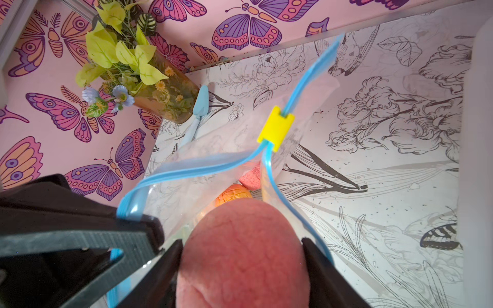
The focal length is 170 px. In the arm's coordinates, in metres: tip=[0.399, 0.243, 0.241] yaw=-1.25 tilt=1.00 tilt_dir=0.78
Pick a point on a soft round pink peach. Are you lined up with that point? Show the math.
Soft round pink peach: pixel (244, 266)
Where the gripper would land if lowered straight down: (243, 249)
Error right in the image: about 0.018 m
Error up in the image: about -0.002 m
Image right, in the arm's axes = (cos(yaw), sin(yaw)) = (cos(-1.25), sin(-1.25)) = (0.315, -0.949)
Image up, in the arm's axes = (-sin(yaw), cos(yaw)) = (0.949, 0.315)
Move = error right * image right + error up * image up = 0.018 * (0.315, -0.949) + (-0.002) * (0.949, 0.315) = (0.004, -0.018) m
New position = tip + move = (0.399, 0.243) + (0.004, -0.018) = (0.403, 0.225) m
Length of the move = sqrt(0.004^2 + (-0.018)^2) = 0.018 m
Lined up (within 0.02 m)? 0.018 < 0.02, so yes
